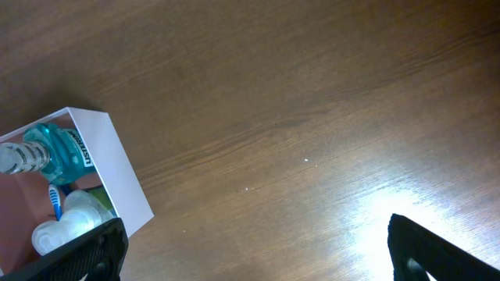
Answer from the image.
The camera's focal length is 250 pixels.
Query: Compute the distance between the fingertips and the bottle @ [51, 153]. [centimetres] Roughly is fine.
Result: 29 cm.
